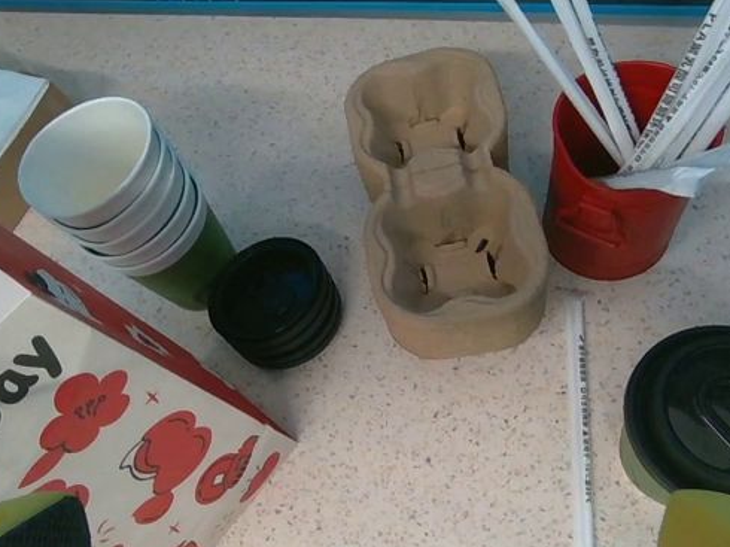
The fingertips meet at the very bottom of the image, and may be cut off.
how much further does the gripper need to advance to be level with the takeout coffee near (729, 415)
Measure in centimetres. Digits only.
14.3
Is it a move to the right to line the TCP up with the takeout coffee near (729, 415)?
yes
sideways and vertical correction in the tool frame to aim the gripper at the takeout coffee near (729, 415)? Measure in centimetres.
right 16.3, down 8.7
